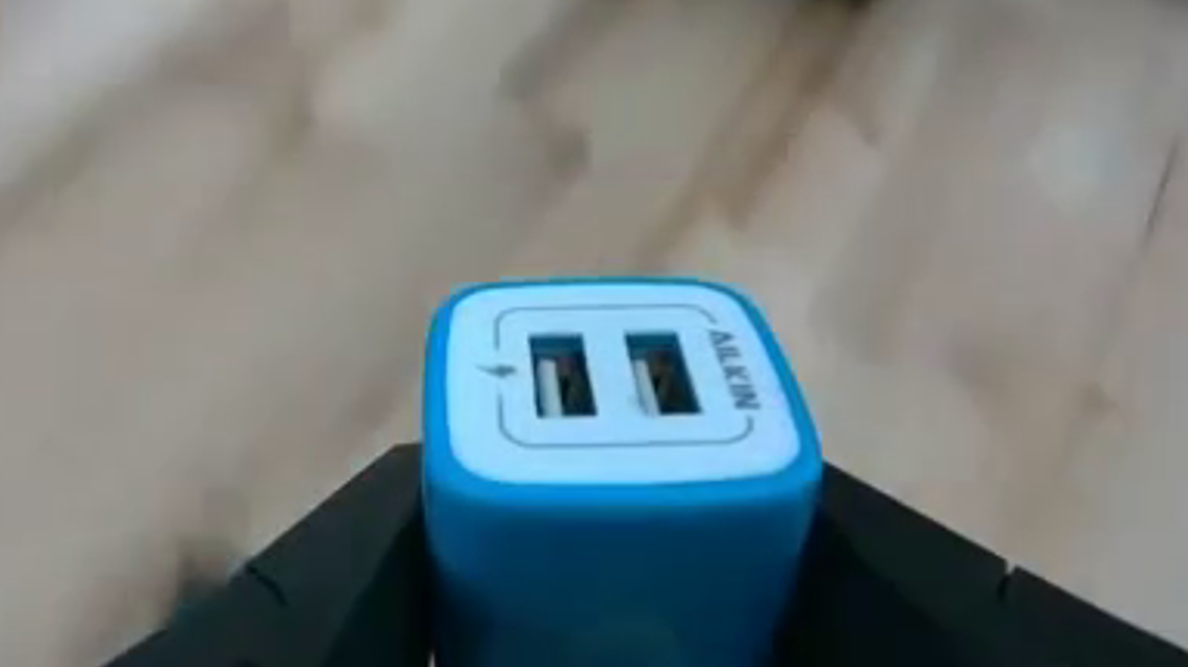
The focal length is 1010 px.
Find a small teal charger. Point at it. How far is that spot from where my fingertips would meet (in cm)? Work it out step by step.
Where the fingertips would meet: at (601, 479), depth ≈ 11.0 cm
Small teal charger: at (618, 435), depth ≈ 7.9 cm
Forward = object depth - fingertip depth = 7.9 - 11.0 = -3.1 cm
Right of the fingertips ≈ -0.1 cm
Down from the fingertips ≈ -0.9 cm
Distance = sqrt(forward^2 + right^2 + down^2) = sqrt((-3.1)^2 + (-0.1)^2 + (-0.9)^2) = 3.2 cm
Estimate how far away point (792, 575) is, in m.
0.086
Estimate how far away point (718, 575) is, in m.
0.080
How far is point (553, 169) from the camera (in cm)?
32.9
